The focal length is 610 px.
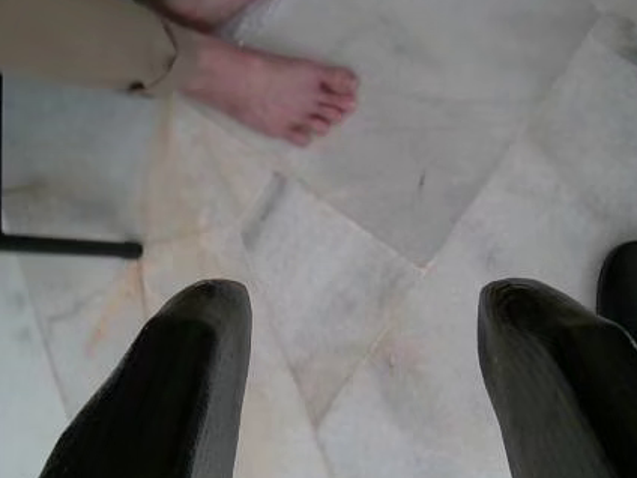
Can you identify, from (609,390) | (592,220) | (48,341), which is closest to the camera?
(609,390)

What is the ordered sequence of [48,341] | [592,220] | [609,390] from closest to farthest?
[609,390] → [592,220] → [48,341]

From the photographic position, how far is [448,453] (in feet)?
1.976

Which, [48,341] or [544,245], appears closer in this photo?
[544,245]

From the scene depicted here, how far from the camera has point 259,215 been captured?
684 millimetres

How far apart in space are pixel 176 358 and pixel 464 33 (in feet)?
2.048

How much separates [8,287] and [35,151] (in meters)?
0.185

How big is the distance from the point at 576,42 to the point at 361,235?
283 mm

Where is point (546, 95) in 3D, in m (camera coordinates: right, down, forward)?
(0.224, -0.141, 0.601)

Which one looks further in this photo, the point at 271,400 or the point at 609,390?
the point at 271,400

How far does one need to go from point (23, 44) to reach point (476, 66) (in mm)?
419

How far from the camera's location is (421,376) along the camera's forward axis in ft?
2.020

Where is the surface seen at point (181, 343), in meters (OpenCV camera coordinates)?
(-0.016, 0.013, 0.073)

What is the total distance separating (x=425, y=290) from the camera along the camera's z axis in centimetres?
62.0

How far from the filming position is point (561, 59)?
1.969 feet

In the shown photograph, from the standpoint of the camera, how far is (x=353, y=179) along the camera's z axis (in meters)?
0.650

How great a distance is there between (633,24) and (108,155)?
600 mm

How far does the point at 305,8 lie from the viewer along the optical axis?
67.9 centimetres

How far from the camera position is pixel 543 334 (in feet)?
0.247

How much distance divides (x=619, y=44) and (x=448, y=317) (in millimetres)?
311

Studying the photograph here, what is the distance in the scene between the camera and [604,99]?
0.586 metres

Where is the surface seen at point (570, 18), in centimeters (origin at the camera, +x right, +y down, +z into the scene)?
(24.7, -21.6, 60.1)

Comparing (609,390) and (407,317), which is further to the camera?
(407,317)
